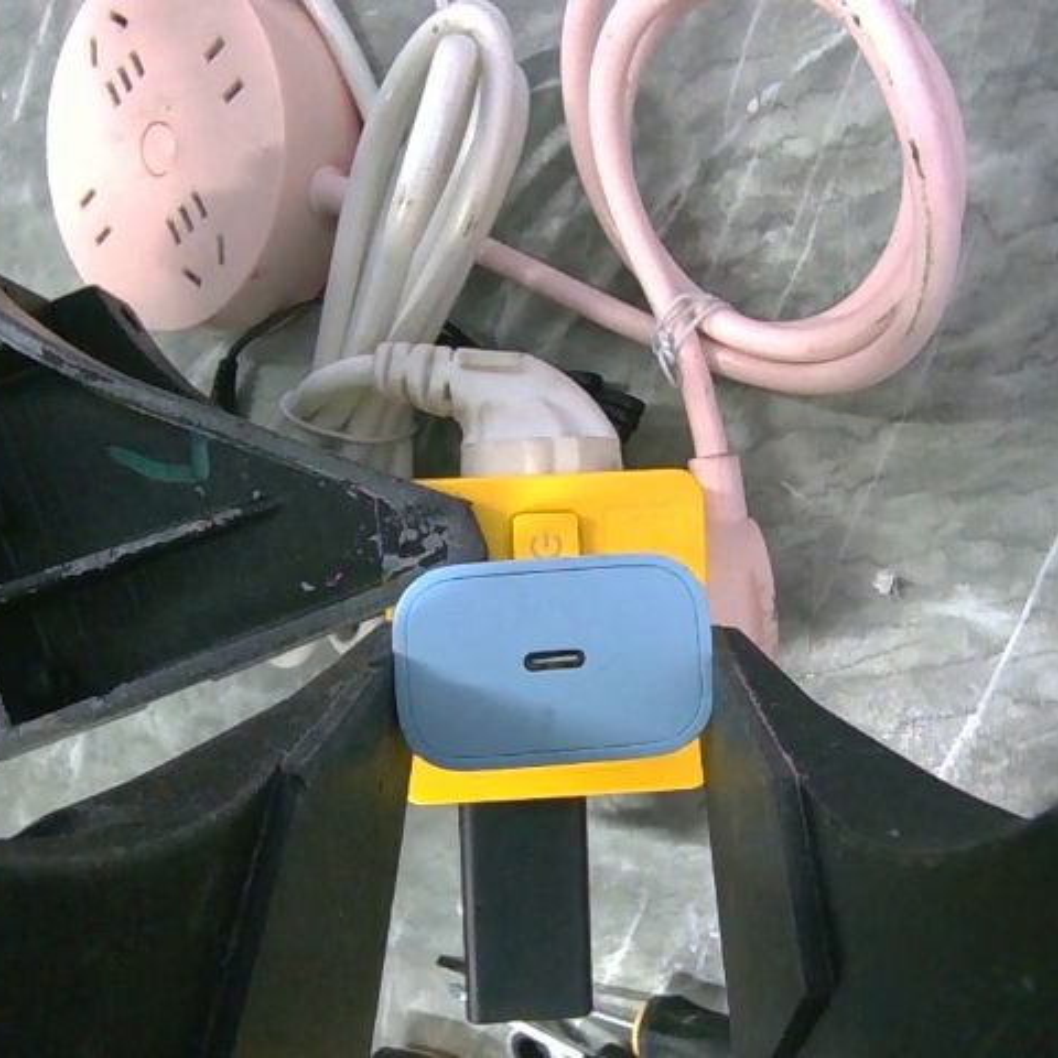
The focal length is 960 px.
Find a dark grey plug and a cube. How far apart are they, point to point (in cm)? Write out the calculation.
Dark grey plug: pixel (523, 893), depth ≈ 18.9 cm
Cube: pixel (587, 527), depth ≈ 17.5 cm
Gap across the image ≈ 7.3 cm
Depth gap = 18.9 − 17.5 = 1.4 cm
Total distance = √(gap across the image² + depth gap²) = √(7.3² + 1.4²) = 7.4 cm
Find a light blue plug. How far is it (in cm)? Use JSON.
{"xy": [552, 657], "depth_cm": 12.7}
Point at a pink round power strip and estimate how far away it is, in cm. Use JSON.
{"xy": [181, 155], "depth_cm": 25.2}
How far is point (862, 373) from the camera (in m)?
0.19
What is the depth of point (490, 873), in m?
0.19
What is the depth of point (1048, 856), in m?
0.04
